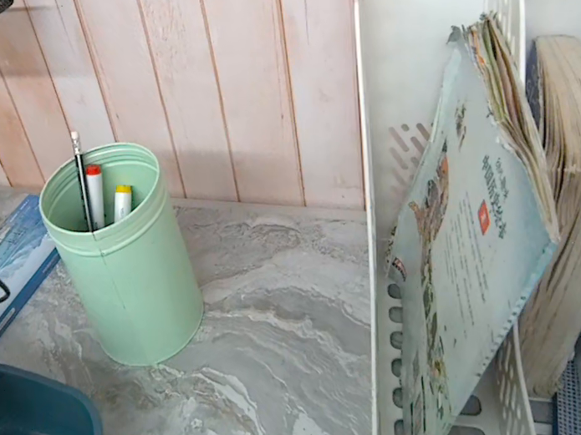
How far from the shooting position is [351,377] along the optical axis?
1.587 feet

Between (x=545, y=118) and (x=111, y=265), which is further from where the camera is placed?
(x=111, y=265)

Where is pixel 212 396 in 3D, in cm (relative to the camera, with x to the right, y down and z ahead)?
(-7.0, 13.9, 48.3)

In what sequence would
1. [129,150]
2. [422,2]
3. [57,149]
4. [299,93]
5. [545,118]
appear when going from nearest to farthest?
[545,118], [422,2], [129,150], [299,93], [57,149]

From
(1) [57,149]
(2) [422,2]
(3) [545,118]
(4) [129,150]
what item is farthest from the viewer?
(1) [57,149]

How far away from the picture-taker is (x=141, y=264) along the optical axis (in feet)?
1.422

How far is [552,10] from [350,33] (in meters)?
0.167

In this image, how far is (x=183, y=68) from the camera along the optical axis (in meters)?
0.568

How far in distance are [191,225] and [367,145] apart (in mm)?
322

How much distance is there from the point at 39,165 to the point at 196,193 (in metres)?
0.228

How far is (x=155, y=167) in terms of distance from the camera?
17.86 inches

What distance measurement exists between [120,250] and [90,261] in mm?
27

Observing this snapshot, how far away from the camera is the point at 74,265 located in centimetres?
42.8

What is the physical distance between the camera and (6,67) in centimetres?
61.8

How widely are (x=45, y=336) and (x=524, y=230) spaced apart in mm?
455

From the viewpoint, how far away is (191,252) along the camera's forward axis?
59.9 centimetres

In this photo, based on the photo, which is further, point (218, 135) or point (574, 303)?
point (218, 135)

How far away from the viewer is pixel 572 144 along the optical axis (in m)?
0.324

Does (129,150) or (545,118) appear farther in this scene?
(129,150)

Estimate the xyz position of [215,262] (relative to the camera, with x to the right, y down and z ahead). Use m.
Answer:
(-0.084, 0.042, 0.587)

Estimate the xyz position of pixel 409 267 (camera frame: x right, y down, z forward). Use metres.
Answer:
(0.090, 0.035, 0.490)

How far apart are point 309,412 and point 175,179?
317 millimetres

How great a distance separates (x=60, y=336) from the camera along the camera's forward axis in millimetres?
541
